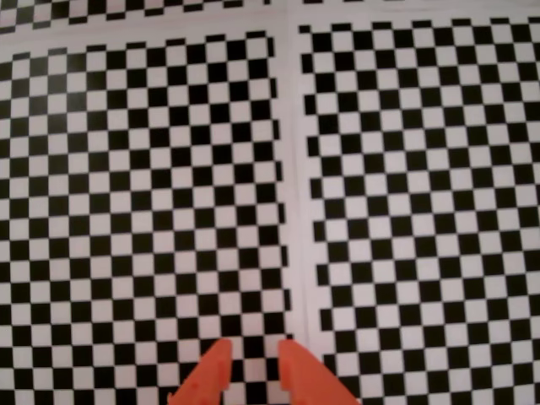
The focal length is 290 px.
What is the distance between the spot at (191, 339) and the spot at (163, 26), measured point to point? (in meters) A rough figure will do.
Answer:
0.10 m
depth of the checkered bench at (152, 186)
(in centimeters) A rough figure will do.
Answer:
9 cm
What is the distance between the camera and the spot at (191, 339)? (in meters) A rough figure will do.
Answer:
0.09 m
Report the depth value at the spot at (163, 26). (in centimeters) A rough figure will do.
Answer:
9 cm
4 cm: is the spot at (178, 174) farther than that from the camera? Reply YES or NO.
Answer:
YES
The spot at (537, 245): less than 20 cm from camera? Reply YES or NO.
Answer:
YES
